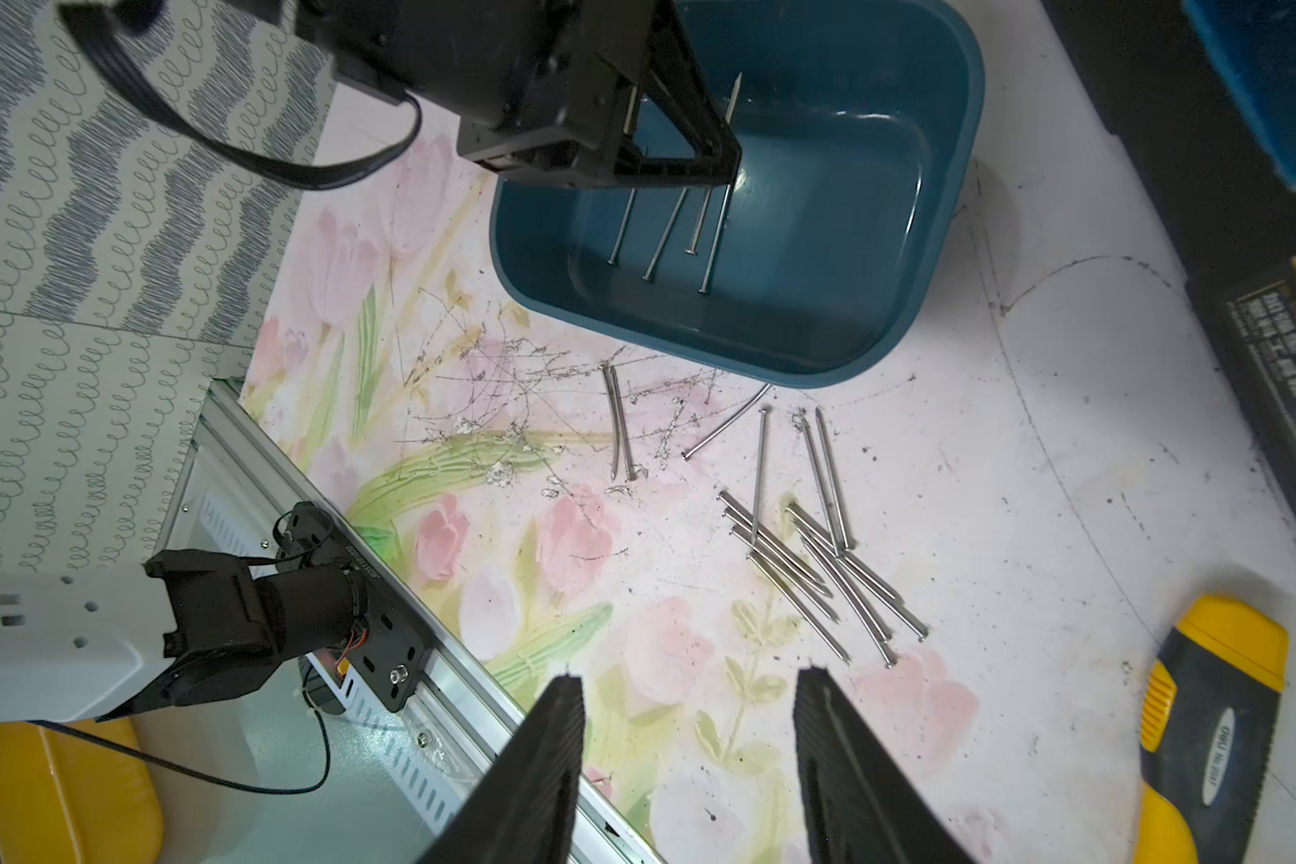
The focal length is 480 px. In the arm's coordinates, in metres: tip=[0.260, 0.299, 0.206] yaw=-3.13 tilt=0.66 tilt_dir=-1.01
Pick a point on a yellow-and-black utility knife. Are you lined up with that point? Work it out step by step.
Yellow-and-black utility knife: at (1213, 734)
Spot straight below the gripper: (815, 551)
Error right in the image ≈ 0.154 m
Error up in the image ≈ -0.054 m
Image right, in the arm's axes = (cos(yaw), sin(yaw)) = (cos(-3.13), sin(-3.13)) = (-1.000, -0.012)
Image up, in the arm's axes = (-sin(yaw), cos(yaw)) = (0.012, -1.000)
Move = error right × image right + error up × image up = 0.154 × (-1.000, -0.012) + (-0.054) × (0.012, -1.000) = (-0.155, 0.052) m
New position = tip + move = (0.260, 0.299) + (-0.155, 0.052) = (0.105, 0.351) m
Distance to move = √((-0.155)² + 0.052²) = 0.163 m
Lined up (within 0.02 m)? 0.163 ≥ 0.02, so no
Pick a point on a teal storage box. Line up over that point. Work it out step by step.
Teal storage box: at (950, 186)
Spot straight below the gripper: (815, 551)
Error right in the image ≈ 0.064 m
Error up in the image ≈ 0.147 m
Image right, in the arm's axes = (cos(yaw), sin(yaw)) = (cos(-3.13), sin(-3.13)) = (-1.000, -0.012)
Image up, in the arm's axes = (-sin(yaw), cos(yaw)) = (0.012, -1.000)
Move = error right × image right + error up × image up = 0.064 × (-1.000, -0.012) + 0.147 × (0.012, -1.000) = (-0.062, -0.148) m
New position = tip + move = (0.260, 0.299) + (-0.062, -0.148) = (0.198, 0.151) m
Distance to move = √((-0.062)² + (-0.148)²) = 0.160 m
Already lined up (within 0.02 m)? 0.160 ≥ 0.02, so no
